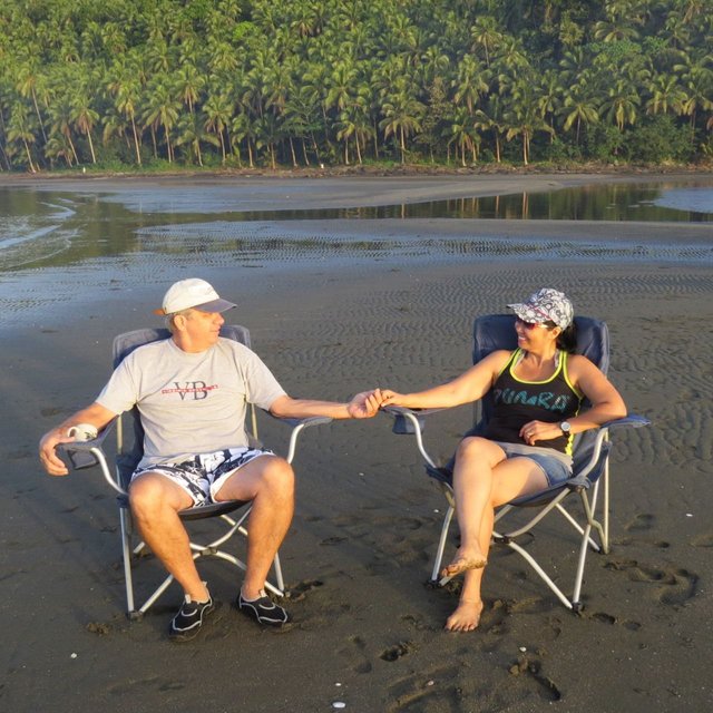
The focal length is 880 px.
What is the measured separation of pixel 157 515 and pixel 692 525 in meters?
2.65

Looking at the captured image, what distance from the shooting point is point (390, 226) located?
21.2m

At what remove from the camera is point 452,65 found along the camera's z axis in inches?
2763

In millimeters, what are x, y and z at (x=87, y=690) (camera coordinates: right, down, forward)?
(-977, 1211, 3211)

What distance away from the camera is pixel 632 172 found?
177 ft

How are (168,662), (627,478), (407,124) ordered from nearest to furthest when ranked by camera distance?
(168,662) → (627,478) → (407,124)

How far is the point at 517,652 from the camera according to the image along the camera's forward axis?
133 inches

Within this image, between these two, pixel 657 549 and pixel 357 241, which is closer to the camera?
pixel 657 549

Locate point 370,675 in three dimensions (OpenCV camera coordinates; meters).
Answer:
(0.05, 1.18, 3.26)

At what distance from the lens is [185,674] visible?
3305mm

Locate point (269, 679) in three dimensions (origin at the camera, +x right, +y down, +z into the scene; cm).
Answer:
(-32, 119, 327)

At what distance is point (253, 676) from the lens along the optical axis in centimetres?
329

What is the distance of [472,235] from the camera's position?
18562mm

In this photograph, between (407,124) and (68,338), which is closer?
(68,338)

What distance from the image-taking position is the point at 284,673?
3301 mm

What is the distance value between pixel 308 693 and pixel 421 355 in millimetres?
4925

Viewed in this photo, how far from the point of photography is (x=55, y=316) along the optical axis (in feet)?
33.7

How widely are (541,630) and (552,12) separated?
76653 millimetres

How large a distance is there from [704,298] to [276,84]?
6376 cm

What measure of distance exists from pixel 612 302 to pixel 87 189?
43.1 metres

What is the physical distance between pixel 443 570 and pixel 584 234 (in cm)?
1587

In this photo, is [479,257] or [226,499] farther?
[479,257]

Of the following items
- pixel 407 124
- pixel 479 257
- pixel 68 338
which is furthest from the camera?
pixel 407 124
